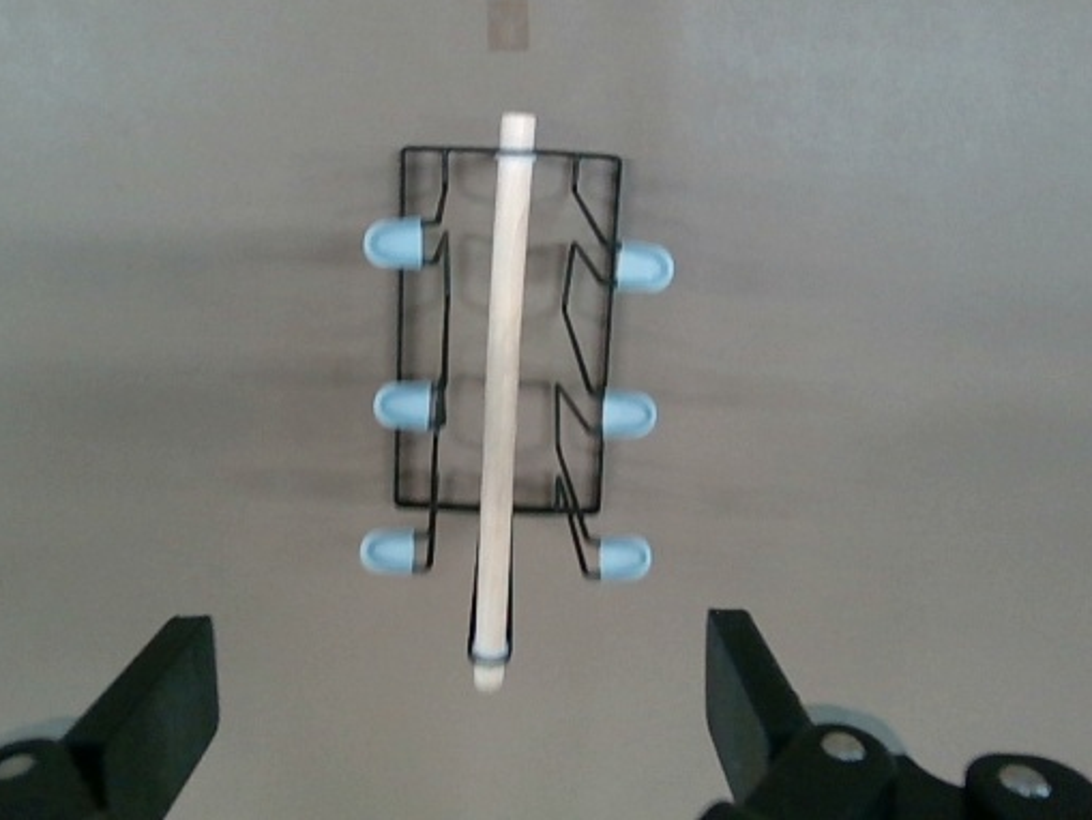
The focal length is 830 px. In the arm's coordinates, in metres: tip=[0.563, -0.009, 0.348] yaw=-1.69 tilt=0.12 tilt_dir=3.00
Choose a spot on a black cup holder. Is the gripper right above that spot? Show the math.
Black cup holder: pixel (443, 338)
Spot straight below the gripper: (494, 365)
Offset right in the picture ~ -0.037 m
Offset up in the picture ~ -0.025 m (measured in the arm's xy plane; from this camera angle, the point appears above the landing spot)
Picture right, in the arm's axes = (cos(yaw), sin(yaw)) = (cos(-1.69), sin(-1.69)) = (-0.119, -0.993)
Picture up, in the arm's axes = (-sin(yaw), cos(yaw)) = (0.993, -0.119)
Move = offset right * picture right + offset up * picture up = -0.037 * (-0.119, -0.993) + (-0.025) * (0.993, -0.119) = (-0.020, 0.040) m
Goal = tip + move = (0.563, -0.009) + (-0.020, 0.040) = (0.543, 0.031) m
Length of the move = sqrt((-0.020)**2 + 0.040**2) = 0.045 m
Lined up (within 0.02 m)? 0.045 >= 0.02, so no
